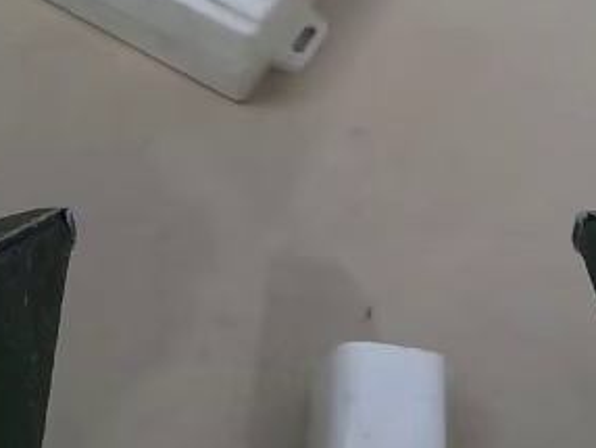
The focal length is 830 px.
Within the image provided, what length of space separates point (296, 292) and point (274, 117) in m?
0.05

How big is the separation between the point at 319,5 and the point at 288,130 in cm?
5.0

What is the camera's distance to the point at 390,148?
23.5 centimetres

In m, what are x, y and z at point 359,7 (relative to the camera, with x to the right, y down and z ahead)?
(0.019, -0.069, 0.259)

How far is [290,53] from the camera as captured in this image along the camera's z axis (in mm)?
233

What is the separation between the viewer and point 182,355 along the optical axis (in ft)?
0.64

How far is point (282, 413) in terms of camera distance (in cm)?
19.5

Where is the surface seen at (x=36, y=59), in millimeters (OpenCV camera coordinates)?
(-72, -45, 219)

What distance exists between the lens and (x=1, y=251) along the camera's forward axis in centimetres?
7.8

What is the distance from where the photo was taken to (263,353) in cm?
20.0

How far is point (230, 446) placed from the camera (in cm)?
18.9

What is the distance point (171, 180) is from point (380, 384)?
81mm

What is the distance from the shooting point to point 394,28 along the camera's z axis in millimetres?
258

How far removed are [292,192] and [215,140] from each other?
2.6cm

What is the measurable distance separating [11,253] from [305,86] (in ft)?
0.55

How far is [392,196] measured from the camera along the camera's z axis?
0.23m

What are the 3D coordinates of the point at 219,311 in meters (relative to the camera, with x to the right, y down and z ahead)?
(-0.019, 0.021, 0.202)
